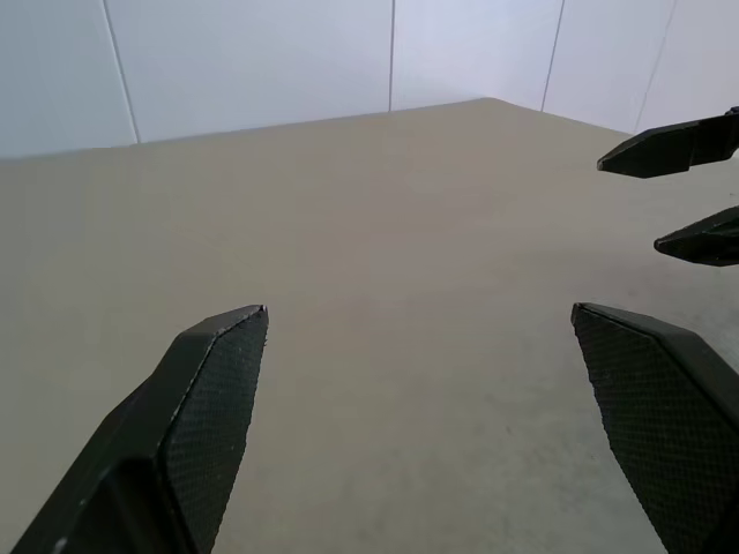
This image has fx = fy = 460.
So how far away from us is the surface at x=609, y=331 in this picture?
Options: 8.7 centimeters | 18.3 centimeters | 4.2 centimeters | 2.0 centimeters
Answer: 8.7 centimeters
Report the depth value at the surface at x=215, y=504.
Options: 7.0 centimeters | 41.9 centimeters | 23.1 centimeters | 12.8 centimeters
Answer: 7.0 centimeters
Roughly how far is the surface at x=462, y=474 from the surface at x=455, y=267 in the actual scene?
Options: 9.4 centimeters | 15.9 centimeters
Answer: 15.9 centimeters
In this picture, how far from the camera is the surface at x=639, y=345?
Options: 7.8 centimeters | 4.3 centimeters
Answer: 7.8 centimeters
Give the depth of the surface at x=455, y=267 relative to the camera.
Options: 53.8 centimeters | 31.2 centimeters
Answer: 31.2 centimeters
depth from camera for the surface at x=575, y=533
Options: 33.9 centimeters | 16.2 centimeters
Answer: 16.2 centimeters
camera-to-surface at x=381, y=17 minus camera-to-surface at x=462, y=474?
Options: 92.2 centimeters | 45.6 centimeters
Answer: 45.6 centimeters
